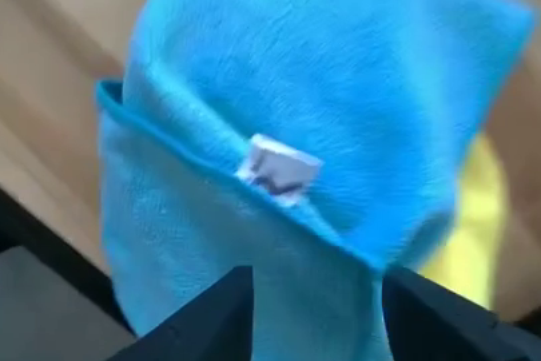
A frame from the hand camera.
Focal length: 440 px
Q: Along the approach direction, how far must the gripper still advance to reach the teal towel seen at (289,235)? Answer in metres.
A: 0.021 m
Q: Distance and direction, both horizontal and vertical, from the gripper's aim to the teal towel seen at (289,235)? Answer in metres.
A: 0.009 m left and 0.004 m up
